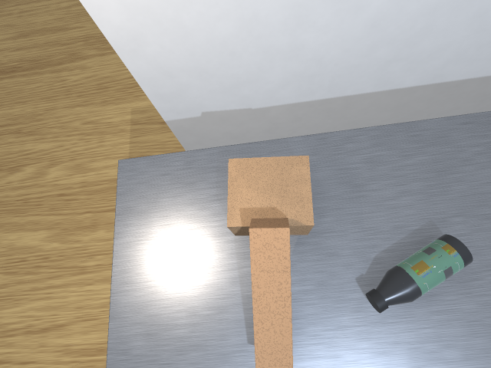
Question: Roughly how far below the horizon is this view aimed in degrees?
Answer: 70

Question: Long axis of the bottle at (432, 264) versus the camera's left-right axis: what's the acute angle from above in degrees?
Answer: 30

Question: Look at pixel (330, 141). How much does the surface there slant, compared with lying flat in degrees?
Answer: 0

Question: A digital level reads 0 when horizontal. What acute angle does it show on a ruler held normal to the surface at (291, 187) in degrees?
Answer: 90

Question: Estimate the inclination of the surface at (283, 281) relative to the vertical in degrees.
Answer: 62

